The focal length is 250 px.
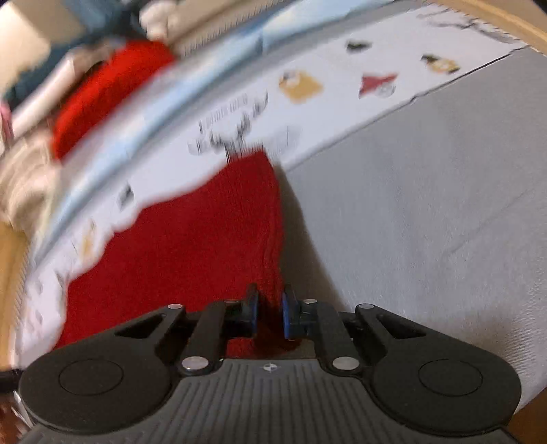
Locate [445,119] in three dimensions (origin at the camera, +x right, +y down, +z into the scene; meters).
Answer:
(0.226, -0.143, 0.255)

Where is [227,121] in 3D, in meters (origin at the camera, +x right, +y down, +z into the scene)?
(-0.086, -0.209, 0.465)

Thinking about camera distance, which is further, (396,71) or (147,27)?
(147,27)

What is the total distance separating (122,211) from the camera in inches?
20.08

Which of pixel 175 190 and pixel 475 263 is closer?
pixel 475 263

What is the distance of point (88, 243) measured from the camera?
54.0 cm

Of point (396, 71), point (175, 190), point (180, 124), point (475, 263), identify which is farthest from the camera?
point (180, 124)

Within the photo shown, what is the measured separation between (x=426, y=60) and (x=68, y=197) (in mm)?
1138

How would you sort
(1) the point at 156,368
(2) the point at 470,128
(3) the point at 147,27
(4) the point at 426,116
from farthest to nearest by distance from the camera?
(3) the point at 147,27
(4) the point at 426,116
(2) the point at 470,128
(1) the point at 156,368

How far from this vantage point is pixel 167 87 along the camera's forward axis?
696 mm

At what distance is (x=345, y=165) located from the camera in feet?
0.96

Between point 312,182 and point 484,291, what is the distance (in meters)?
0.23

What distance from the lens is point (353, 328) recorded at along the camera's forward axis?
0.08 metres

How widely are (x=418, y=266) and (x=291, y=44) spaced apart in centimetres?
61.7

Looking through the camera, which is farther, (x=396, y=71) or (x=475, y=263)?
(x=396, y=71)

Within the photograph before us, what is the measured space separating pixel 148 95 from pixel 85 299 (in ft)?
2.21

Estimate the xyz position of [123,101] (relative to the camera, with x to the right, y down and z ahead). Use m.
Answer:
(-0.495, -0.427, 0.673)

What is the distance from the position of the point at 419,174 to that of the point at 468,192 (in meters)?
0.06

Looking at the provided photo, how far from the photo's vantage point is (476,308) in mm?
161

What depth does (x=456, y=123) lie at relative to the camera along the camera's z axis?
24.4 centimetres

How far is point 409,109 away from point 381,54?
0.616ft

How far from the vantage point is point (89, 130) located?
684 mm

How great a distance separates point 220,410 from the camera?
0.04 metres
